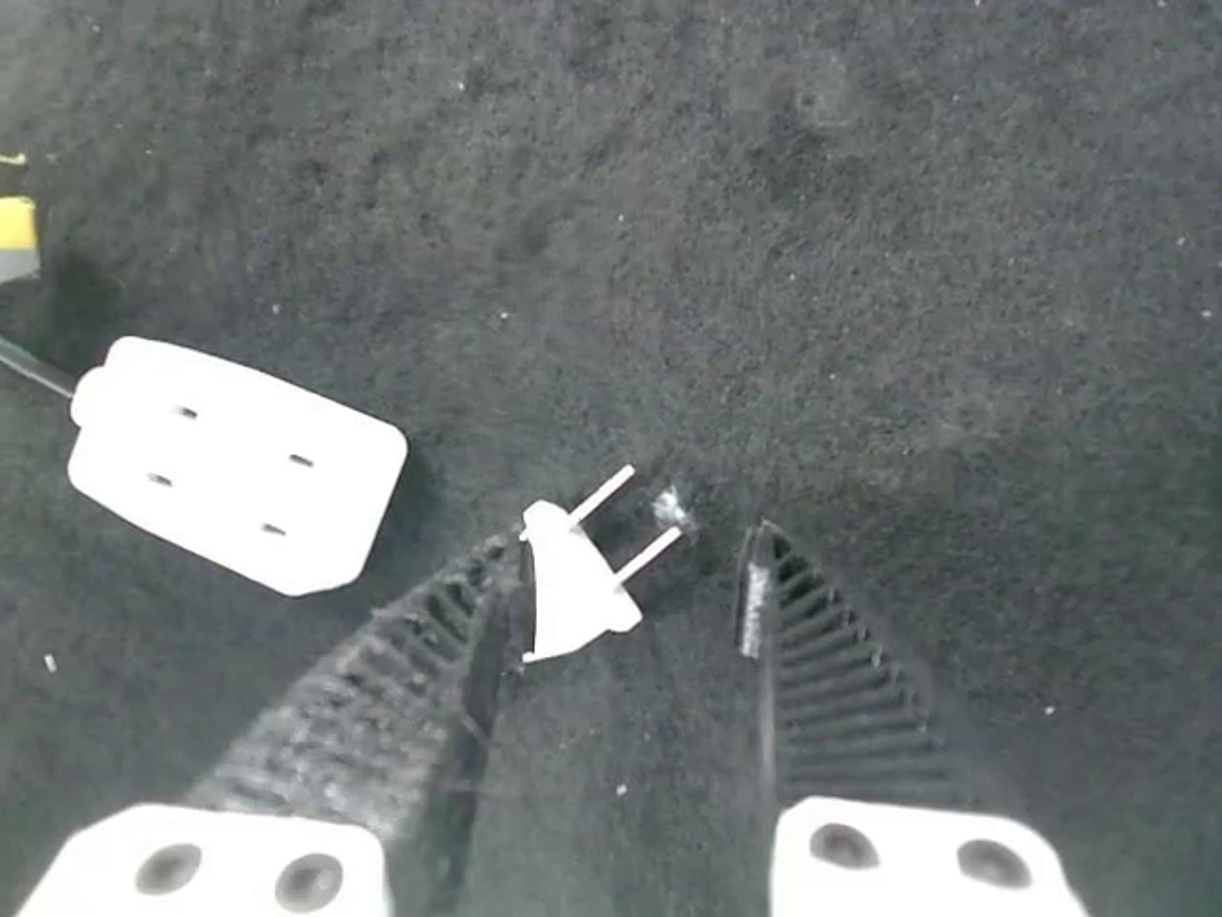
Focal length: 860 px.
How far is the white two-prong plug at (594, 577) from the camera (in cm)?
14.1
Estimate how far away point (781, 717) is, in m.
0.091
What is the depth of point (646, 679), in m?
0.147
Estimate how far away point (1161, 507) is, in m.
0.138
